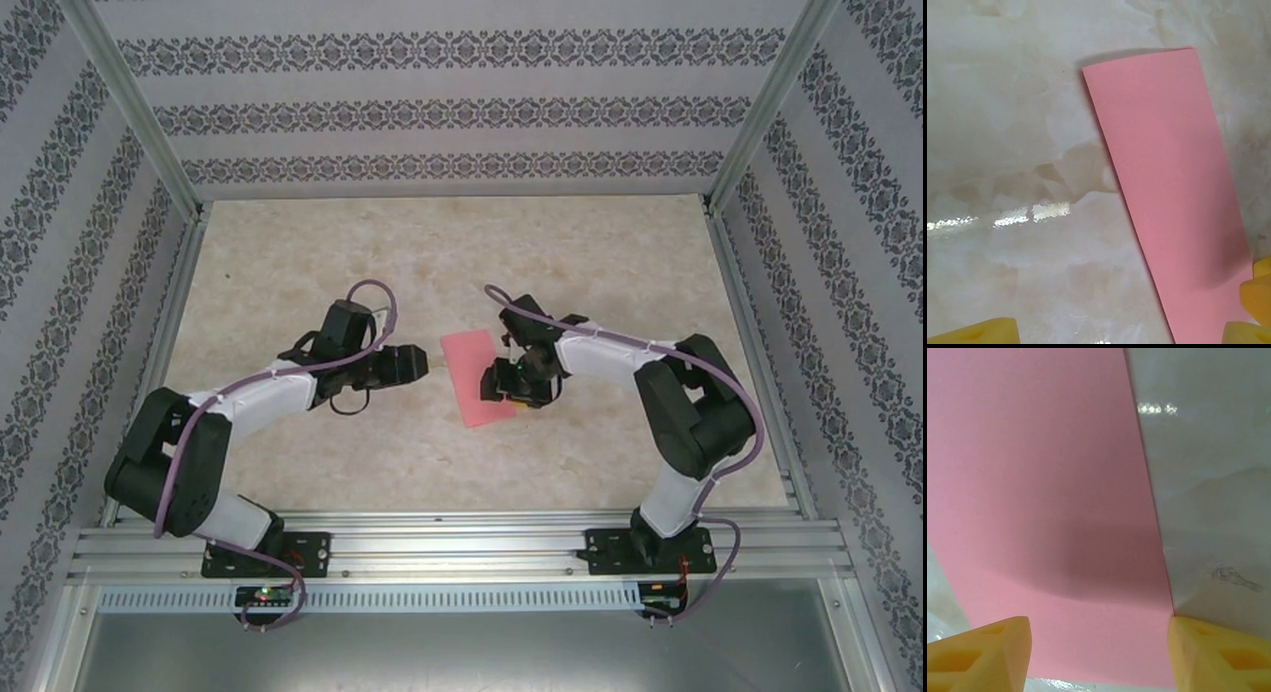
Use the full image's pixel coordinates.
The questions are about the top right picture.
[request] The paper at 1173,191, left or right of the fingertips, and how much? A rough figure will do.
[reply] right by 3 cm
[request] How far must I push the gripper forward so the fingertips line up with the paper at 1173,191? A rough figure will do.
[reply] approx. 12 cm
